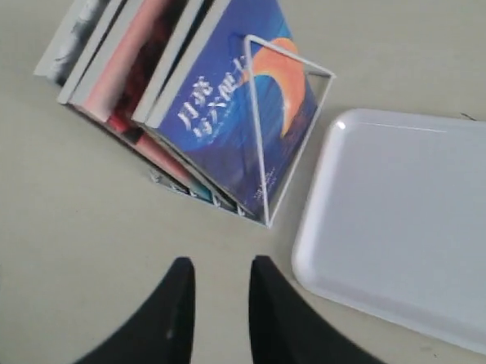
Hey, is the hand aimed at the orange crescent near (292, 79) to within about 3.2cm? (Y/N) N
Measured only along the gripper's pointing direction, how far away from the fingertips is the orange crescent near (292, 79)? 284mm
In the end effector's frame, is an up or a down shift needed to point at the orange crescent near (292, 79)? up
